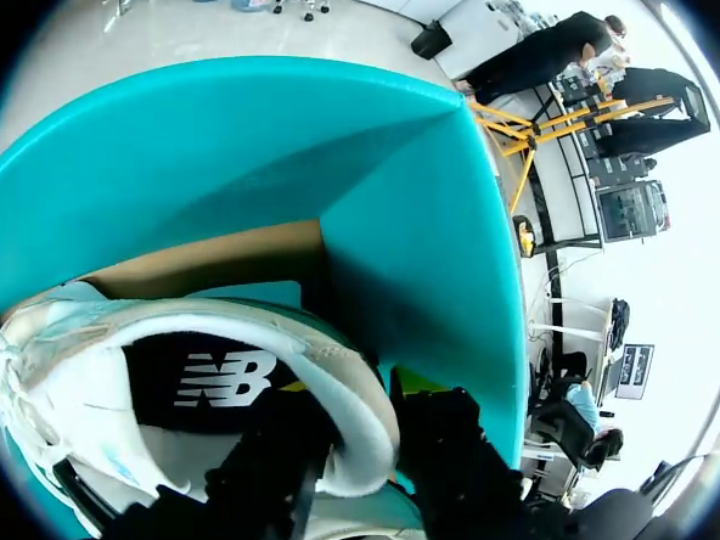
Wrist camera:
Along the camera's viewing axis, point (215, 214) is 108 millimeters out.
When point (549, 333) and point (401, 220) are compared by camera distance, the farther is point (549, 333).
The camera is separated from point (527, 226) by 1378 millimeters.
Of point (325, 201) and point (448, 203), the one sitting further away is point (325, 201).
The actual distance between point (527, 226) and point (401, 220) is close to 1676 millimeters.
